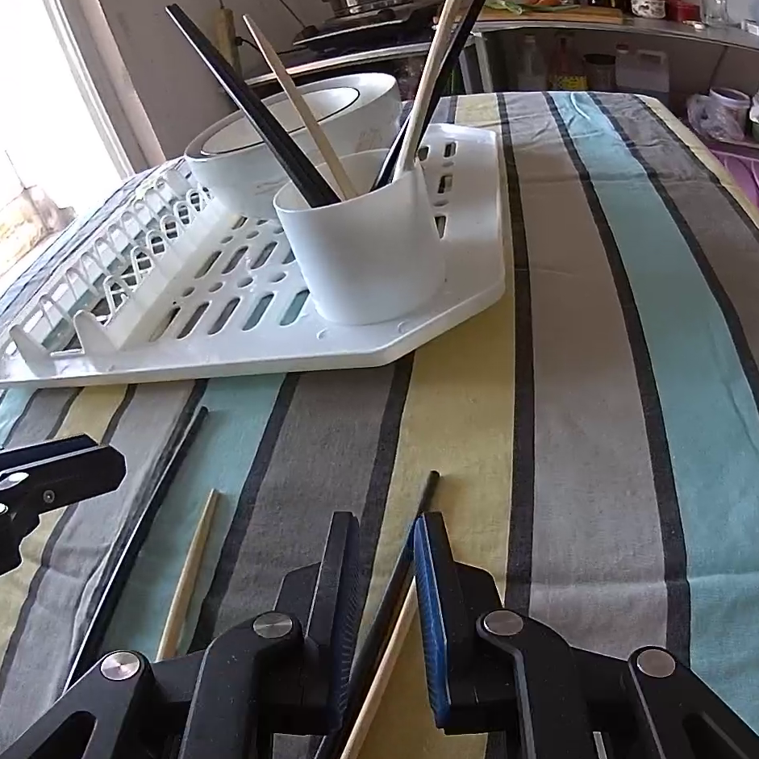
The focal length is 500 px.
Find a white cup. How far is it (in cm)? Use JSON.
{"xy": [369, 254], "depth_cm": 19.8}
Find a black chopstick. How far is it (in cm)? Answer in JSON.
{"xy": [298, 166], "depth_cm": 21.8}
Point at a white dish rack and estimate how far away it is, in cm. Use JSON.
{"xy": [185, 286], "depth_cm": 30.7}
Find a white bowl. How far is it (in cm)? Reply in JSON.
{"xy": [356, 108], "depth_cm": 25.2}
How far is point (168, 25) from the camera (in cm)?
94.1
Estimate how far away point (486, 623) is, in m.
0.08
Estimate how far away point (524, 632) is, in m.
0.07
